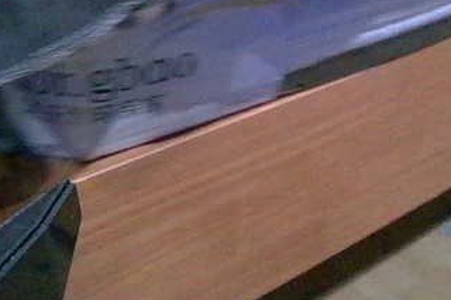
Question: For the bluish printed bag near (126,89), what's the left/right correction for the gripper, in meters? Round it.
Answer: Left 0.07 m

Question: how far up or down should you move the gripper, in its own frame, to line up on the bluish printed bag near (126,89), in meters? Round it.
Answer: Down 0.06 m

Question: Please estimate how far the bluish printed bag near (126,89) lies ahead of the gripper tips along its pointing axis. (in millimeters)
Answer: 148 mm

